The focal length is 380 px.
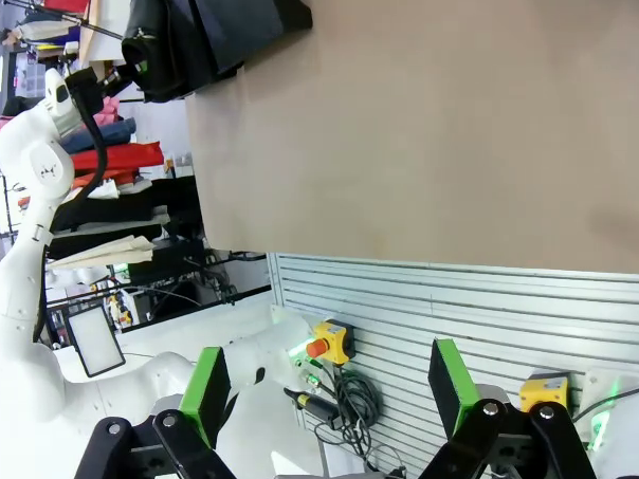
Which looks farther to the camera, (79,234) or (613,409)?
(79,234)

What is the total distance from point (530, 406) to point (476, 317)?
0.18 m

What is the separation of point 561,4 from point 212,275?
313.5cm

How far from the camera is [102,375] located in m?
0.91

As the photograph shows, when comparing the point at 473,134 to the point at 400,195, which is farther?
the point at 400,195

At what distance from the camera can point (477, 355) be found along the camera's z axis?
0.61 m

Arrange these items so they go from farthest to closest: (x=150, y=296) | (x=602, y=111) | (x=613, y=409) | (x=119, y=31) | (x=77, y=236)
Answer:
(x=150, y=296), (x=119, y=31), (x=77, y=236), (x=613, y=409), (x=602, y=111)

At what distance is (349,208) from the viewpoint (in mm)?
583

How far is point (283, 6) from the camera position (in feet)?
1.68

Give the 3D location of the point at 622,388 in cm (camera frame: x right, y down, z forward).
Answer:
(44.4, 21.7, 40.3)

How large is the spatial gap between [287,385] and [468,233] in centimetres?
66.4

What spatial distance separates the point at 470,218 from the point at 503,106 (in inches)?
5.43

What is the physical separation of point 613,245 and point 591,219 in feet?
0.12

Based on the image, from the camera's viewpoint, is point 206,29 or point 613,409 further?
point 206,29

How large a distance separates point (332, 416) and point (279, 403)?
0.865ft

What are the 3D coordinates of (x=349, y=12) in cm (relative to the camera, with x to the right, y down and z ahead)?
(4.3, -33.3, 49.2)

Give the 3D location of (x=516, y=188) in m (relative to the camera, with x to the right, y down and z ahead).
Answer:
(0.216, -0.056, 0.380)

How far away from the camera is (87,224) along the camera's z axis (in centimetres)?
167.4

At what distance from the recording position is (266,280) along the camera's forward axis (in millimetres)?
2566

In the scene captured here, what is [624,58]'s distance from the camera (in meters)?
0.25

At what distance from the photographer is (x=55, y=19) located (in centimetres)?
295.7

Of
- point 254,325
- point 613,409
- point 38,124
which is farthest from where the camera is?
point 254,325

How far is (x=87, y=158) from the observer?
163.0cm
